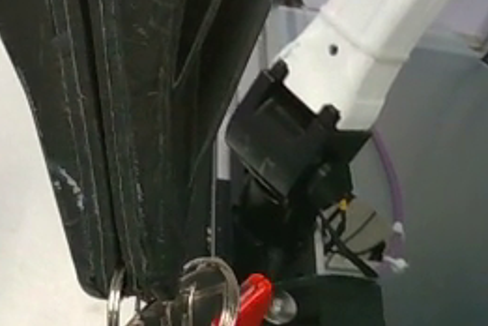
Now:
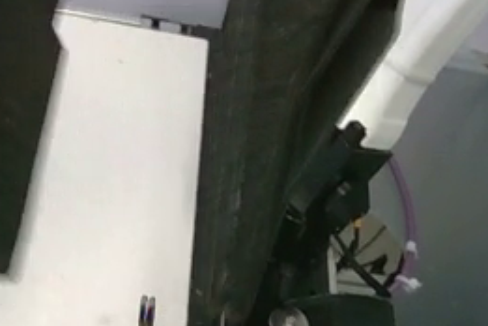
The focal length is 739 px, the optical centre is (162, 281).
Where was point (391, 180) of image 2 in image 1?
[378, 163]
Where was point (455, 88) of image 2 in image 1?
[442, 72]
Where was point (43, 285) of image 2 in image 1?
[32, 274]
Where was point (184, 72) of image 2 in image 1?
hidden
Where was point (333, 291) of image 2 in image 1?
[320, 272]
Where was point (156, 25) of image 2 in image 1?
hidden
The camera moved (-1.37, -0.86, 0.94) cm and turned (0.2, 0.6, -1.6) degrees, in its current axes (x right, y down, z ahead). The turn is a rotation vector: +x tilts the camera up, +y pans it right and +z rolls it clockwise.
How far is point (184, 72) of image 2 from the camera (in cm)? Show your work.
Same point in image 1: hidden, so can't triangulate
Estimated depth ≈ 69.1 cm
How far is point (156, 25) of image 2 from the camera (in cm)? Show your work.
Same point in image 1: hidden, so can't triangulate
Estimated depth ≈ 74.4 cm
